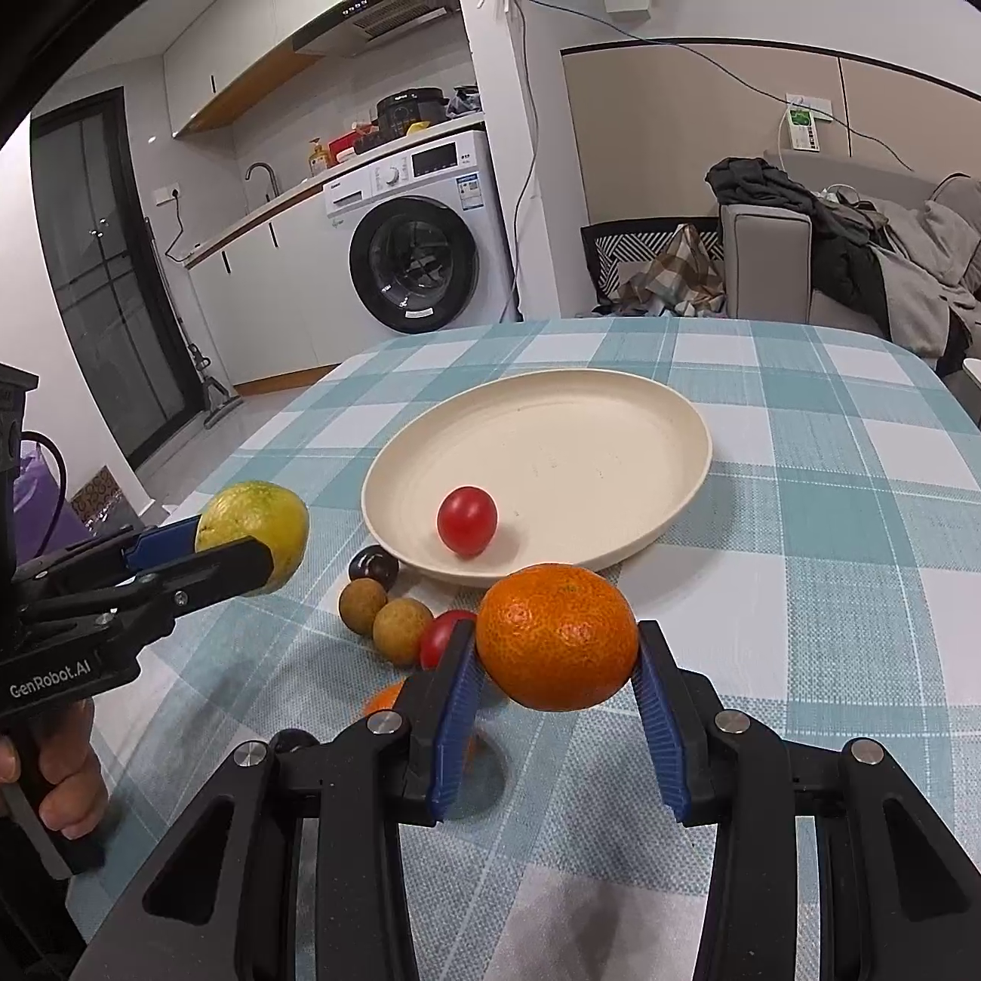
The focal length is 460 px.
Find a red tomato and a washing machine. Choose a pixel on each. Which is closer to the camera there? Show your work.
Red tomato: pixel (465, 520), depth ≈ 21.6 cm
Washing machine: pixel (421, 241), depth ≈ 169.5 cm
Comparison: 21.6 < 169.5
Closer: red tomato
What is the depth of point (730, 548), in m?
0.214
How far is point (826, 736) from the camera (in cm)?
13.5
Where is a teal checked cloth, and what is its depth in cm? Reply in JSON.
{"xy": [836, 484], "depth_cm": 23.6}
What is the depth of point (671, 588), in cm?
20.3
